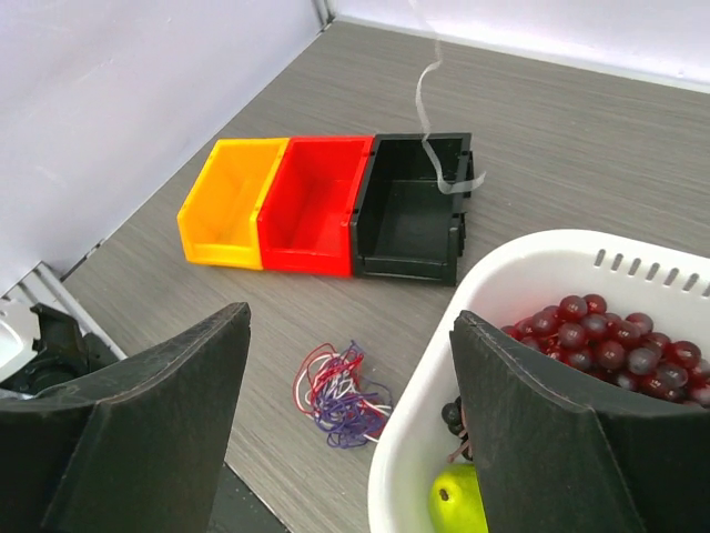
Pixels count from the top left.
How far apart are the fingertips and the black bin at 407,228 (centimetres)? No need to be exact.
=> 42 cm
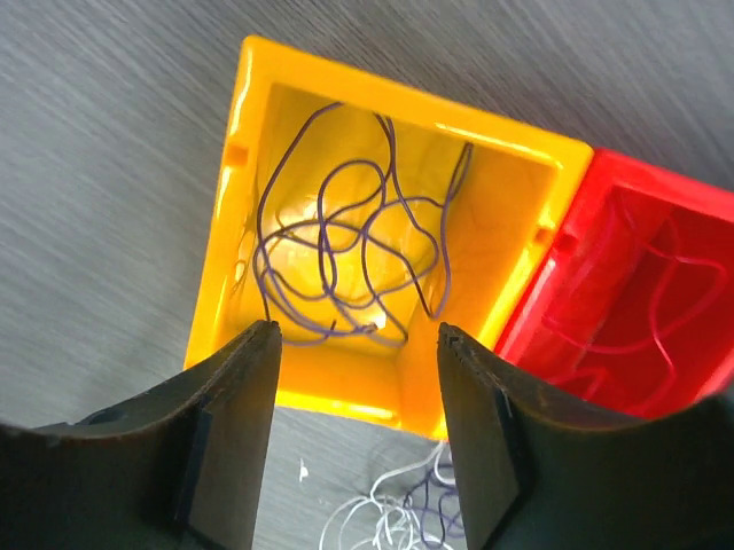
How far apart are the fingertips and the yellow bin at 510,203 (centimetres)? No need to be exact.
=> 8 cm
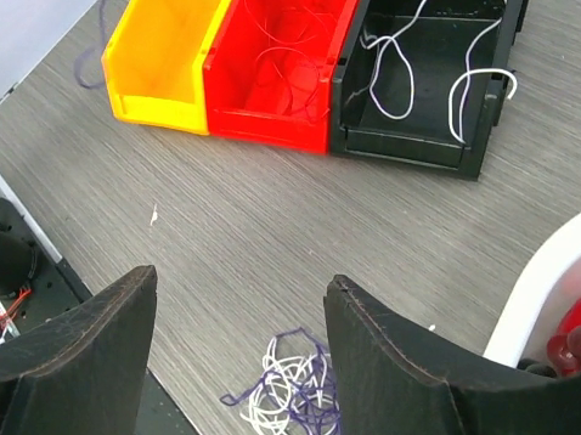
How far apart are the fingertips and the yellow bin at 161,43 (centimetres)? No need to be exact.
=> 45 cm
